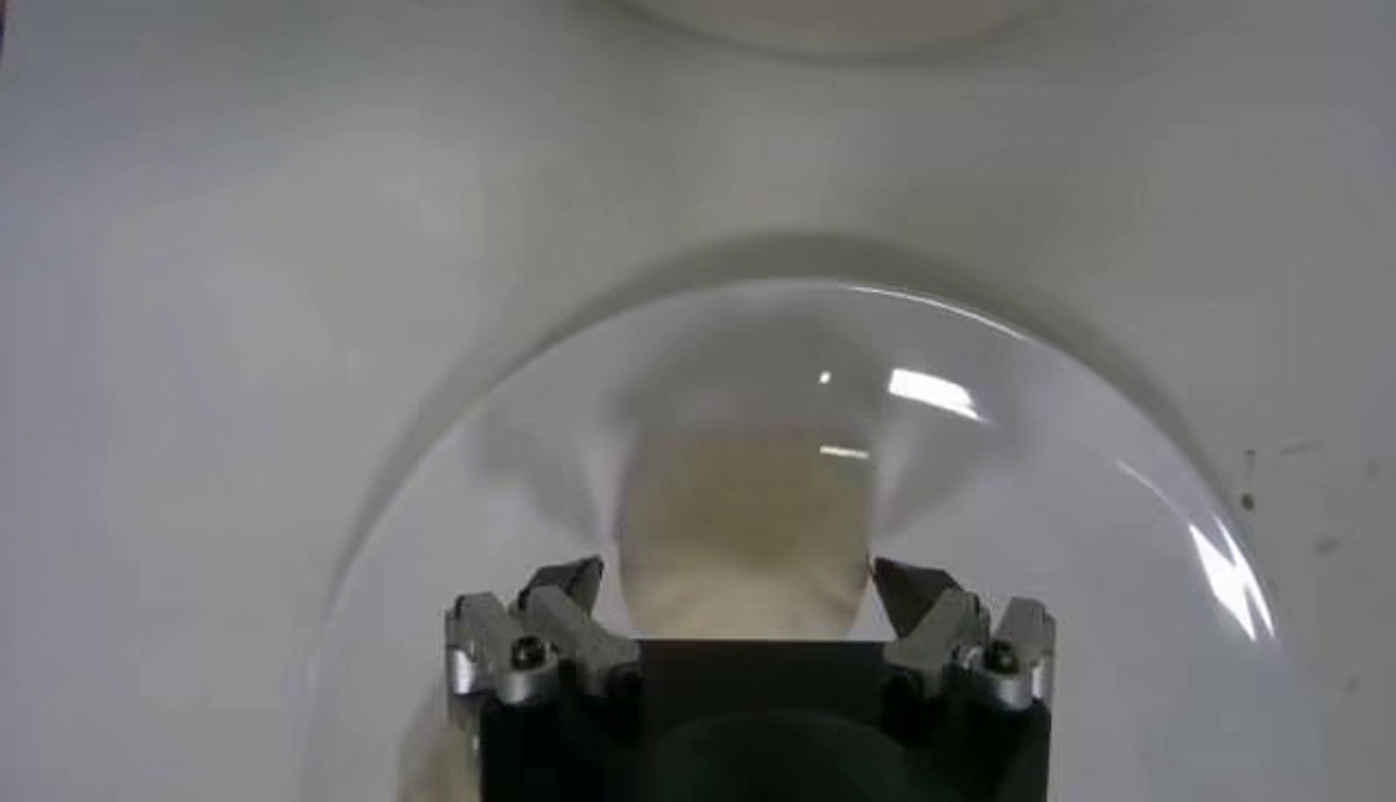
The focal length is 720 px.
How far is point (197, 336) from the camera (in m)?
0.246
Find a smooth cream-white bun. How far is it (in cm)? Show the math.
Pixel: (742, 535)
Opposite edges: (616, 531), (871, 531)
Apparent span = 871 − 616 = 255 px
Actual span ≈ 8.6 cm
Depth = focal length × actual span ÷ apparent span = 720 × 8.6 ÷ 255 = 24.3 cm
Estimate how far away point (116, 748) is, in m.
0.236
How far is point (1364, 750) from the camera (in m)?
0.246
